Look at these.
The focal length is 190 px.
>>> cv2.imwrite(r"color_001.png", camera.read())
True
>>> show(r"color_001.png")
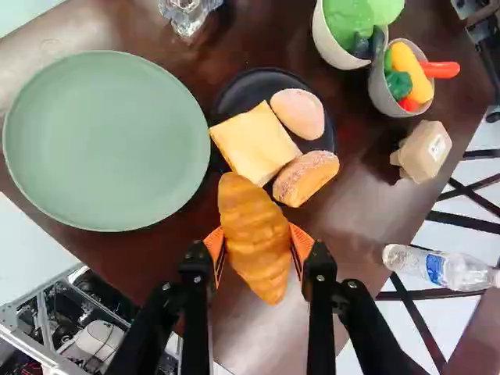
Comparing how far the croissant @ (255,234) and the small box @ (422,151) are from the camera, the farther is the small box.
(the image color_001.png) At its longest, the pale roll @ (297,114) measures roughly 10.5 cm.
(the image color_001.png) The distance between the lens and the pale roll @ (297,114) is 32.2 cm.
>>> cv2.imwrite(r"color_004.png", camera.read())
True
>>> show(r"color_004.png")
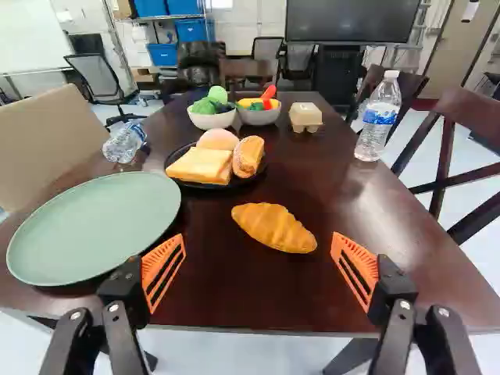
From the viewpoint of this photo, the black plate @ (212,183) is 38.4 cm away.
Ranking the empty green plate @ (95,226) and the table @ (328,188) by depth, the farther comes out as the table.
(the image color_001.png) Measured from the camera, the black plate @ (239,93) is 33.0 cm away.
